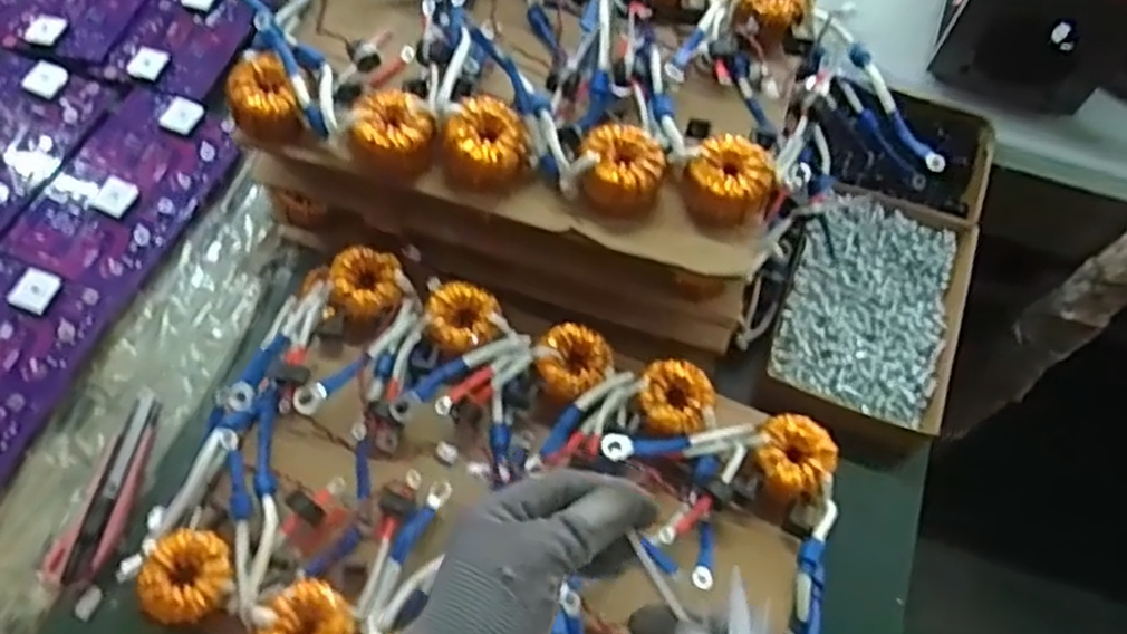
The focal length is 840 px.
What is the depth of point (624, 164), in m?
0.582
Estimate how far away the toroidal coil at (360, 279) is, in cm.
64.7
